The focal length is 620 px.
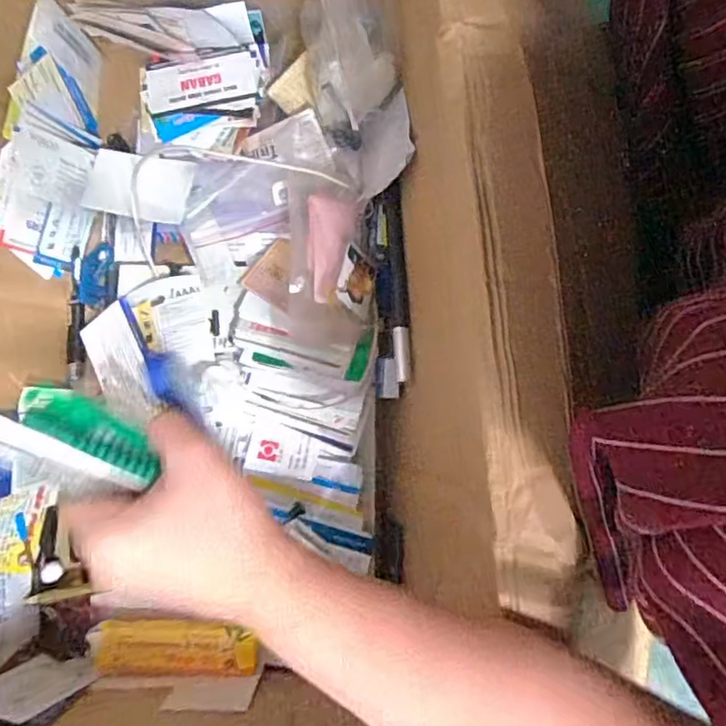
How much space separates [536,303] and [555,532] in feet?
0.331

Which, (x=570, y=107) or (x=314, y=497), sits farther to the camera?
(x=314, y=497)

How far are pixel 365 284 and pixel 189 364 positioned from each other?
0.142 m

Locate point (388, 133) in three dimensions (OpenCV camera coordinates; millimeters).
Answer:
(20, -180, 459)

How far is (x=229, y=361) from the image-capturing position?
1.594ft

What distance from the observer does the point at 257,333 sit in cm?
47.5

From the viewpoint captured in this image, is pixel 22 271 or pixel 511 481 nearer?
pixel 511 481

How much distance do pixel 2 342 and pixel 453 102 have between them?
0.356 metres

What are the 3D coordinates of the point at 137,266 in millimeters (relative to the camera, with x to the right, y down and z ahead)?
(-184, -82, 500)

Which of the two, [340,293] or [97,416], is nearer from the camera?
[97,416]

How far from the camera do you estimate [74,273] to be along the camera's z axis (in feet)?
1.646

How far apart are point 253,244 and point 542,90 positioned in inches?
11.09

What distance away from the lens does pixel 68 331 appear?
19.47 inches

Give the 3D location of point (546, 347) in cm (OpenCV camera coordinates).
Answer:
(8.6, -0.9, 29.0)

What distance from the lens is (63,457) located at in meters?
0.269

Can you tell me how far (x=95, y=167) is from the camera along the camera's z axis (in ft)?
1.658

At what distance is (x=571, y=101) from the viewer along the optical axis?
285 mm

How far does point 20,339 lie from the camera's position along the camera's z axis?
0.458m

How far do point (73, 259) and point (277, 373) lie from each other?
197 mm

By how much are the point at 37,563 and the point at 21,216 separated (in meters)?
0.258

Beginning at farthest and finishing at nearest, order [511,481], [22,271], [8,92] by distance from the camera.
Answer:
1. [22,271]
2. [8,92]
3. [511,481]

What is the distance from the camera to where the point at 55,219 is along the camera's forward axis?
47.3 cm

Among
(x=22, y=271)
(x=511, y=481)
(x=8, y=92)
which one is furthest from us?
(x=22, y=271)
